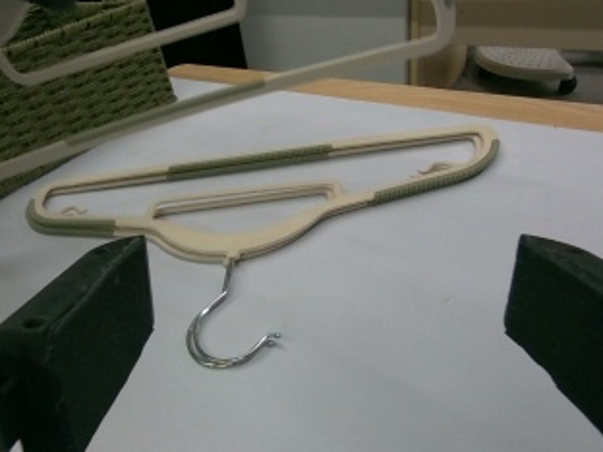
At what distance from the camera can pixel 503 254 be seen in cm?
25.7

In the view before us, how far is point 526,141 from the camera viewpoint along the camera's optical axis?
0.347m

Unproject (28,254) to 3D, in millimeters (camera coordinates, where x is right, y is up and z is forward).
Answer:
(-219, -22, 329)

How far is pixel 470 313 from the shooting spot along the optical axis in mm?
227

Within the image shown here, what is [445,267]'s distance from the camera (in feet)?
0.840

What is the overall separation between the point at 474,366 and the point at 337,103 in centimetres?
32.9

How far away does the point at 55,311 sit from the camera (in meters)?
0.064

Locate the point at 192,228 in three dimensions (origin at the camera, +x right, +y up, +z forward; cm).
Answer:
(-8.5, -0.2, 32.3)

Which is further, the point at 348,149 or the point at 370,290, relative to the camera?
the point at 348,149

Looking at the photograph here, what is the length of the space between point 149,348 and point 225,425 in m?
0.071

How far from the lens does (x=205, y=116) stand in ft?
1.601

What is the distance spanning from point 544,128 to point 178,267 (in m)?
0.318

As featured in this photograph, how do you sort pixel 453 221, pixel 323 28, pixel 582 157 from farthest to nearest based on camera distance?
pixel 323 28 → pixel 582 157 → pixel 453 221

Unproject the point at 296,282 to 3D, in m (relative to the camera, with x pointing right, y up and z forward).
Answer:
(-0.003, -0.036, 0.265)

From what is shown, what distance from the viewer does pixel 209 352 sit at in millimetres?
233

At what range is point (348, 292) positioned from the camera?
0.252m

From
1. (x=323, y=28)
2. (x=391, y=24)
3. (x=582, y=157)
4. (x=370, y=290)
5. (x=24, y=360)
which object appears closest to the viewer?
(x=24, y=360)

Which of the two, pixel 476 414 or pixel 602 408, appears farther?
pixel 476 414

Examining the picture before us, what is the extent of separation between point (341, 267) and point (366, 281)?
2.0cm

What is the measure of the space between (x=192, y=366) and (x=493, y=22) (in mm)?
1421

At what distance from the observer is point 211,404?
0.683ft

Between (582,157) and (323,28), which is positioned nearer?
(582,157)

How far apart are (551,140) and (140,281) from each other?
1.172ft
